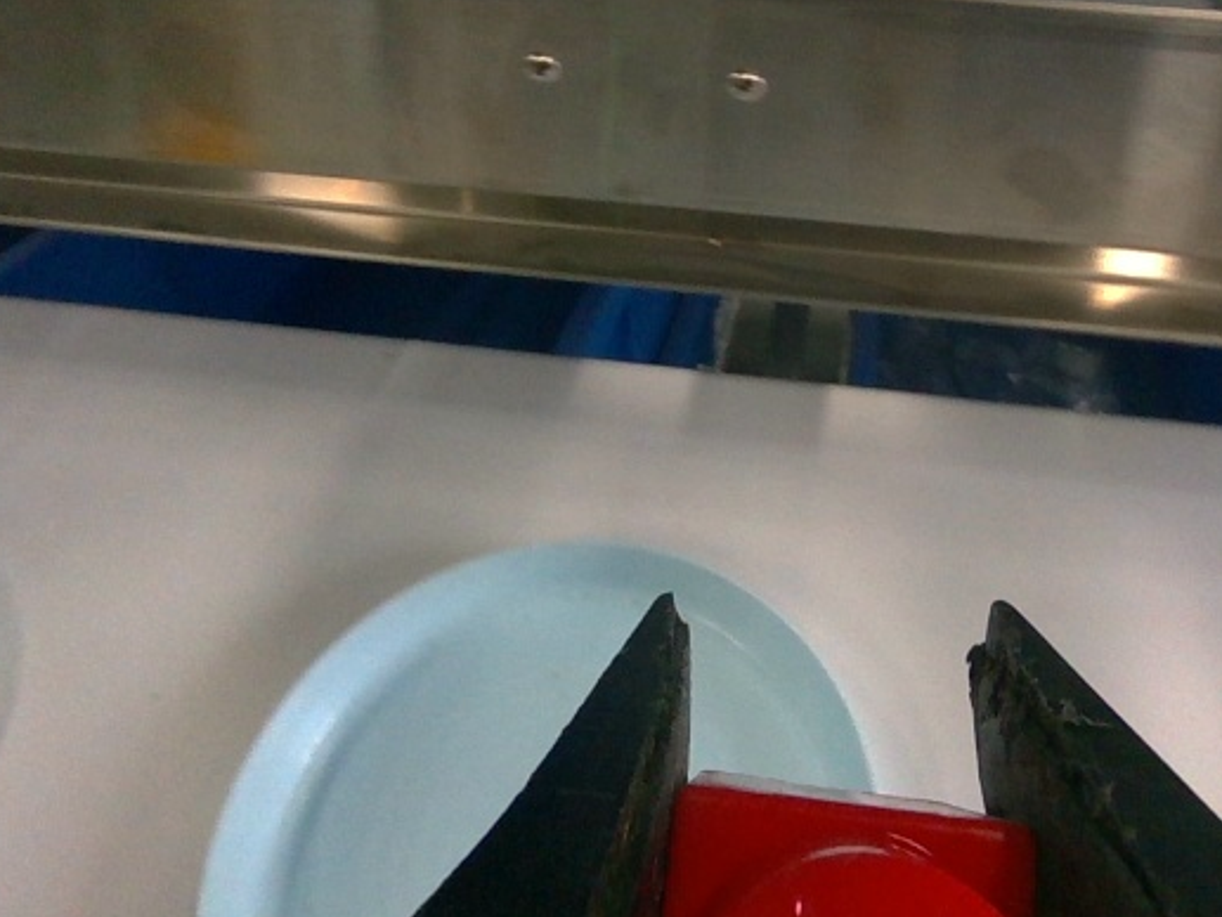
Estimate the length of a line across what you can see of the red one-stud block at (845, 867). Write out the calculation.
Physical span ≈ 3.1 cm
Opposite edges: (670, 867), (1034, 867)
Span in pixels = 1034 − 670 = 364 px
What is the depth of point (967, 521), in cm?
34.6
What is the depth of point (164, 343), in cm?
40.6
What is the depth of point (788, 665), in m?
0.295
